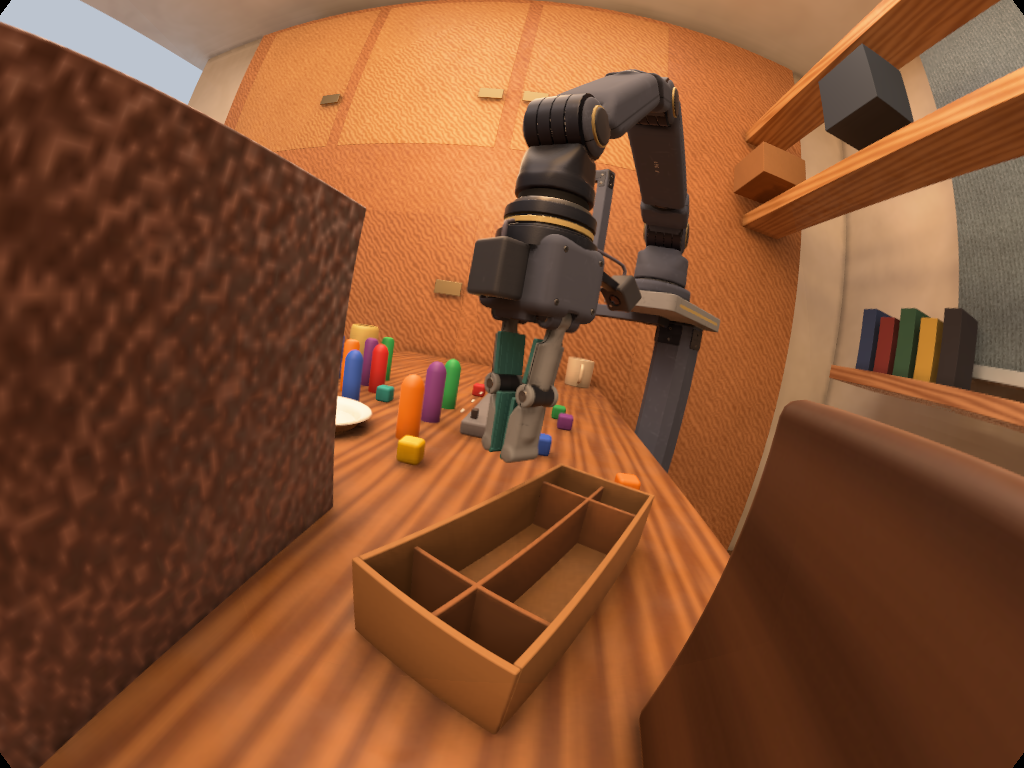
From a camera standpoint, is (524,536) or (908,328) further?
(908,328)

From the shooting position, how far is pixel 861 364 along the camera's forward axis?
918 mm

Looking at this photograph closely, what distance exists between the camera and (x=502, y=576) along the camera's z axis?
0.586ft

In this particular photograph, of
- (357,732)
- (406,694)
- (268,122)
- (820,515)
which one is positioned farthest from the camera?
(268,122)

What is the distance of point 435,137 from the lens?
4.136 ft

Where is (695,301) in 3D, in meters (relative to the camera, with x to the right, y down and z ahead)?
(0.674, -0.303, 1.265)

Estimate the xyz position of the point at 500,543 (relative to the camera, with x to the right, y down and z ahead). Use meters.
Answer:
(-0.009, 0.118, 0.265)

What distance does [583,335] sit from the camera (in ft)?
4.334

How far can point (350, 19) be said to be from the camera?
3.882 feet

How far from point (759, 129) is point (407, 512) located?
166.8 cm

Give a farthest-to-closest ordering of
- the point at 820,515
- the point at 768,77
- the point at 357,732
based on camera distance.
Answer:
the point at 768,77 → the point at 357,732 → the point at 820,515

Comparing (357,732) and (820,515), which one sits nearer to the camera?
(820,515)

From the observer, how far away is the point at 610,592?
22.9 cm

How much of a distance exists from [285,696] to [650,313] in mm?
783

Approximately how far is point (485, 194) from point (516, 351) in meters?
1.220

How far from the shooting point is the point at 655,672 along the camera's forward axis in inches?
6.12

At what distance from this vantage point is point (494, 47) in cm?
117.4

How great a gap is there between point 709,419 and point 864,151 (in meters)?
1.074

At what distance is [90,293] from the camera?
0.064 m

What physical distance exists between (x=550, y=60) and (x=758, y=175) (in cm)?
94.8

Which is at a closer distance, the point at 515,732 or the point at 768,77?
the point at 515,732

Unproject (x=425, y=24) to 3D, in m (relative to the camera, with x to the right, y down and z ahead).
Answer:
(-0.402, -1.669, 1.172)

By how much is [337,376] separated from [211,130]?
0.186 metres
